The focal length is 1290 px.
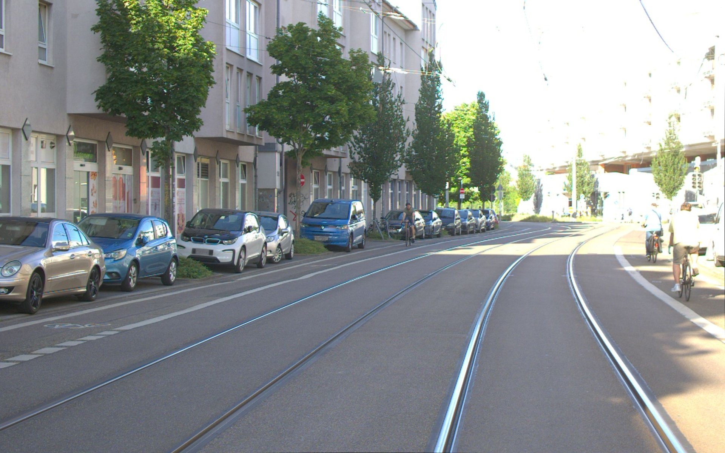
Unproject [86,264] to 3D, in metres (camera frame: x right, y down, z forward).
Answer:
(-4.49, 0.70, 21.22)

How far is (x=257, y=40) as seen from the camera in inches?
1797

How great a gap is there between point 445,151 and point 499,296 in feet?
167

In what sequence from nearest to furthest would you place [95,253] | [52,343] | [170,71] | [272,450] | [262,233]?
[272,450] < [52,343] < [95,253] < [170,71] < [262,233]

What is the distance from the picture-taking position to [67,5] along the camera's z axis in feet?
102

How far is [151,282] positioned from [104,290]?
523 centimetres

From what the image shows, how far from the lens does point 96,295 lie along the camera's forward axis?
2207cm

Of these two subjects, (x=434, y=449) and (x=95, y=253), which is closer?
(x=434, y=449)

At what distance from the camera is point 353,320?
1726 cm

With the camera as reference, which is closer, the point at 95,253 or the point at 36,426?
the point at 36,426

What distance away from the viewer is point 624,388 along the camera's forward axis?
35.9 feet

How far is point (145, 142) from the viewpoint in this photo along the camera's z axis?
36.7m

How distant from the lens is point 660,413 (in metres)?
9.78

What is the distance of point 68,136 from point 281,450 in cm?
2482

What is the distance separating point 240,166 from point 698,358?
36202 millimetres

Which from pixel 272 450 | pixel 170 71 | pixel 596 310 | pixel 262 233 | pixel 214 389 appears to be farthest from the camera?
pixel 262 233

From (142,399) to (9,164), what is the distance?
1993cm

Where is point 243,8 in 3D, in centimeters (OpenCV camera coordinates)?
(-398, -724, 4429)

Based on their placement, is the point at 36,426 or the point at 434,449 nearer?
the point at 434,449

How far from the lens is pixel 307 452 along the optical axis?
8.03 metres

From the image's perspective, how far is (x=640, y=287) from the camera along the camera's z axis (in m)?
25.2

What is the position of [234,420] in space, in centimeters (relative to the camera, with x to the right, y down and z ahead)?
(-91, 143, 935)

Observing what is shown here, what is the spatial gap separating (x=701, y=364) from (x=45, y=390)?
6276mm
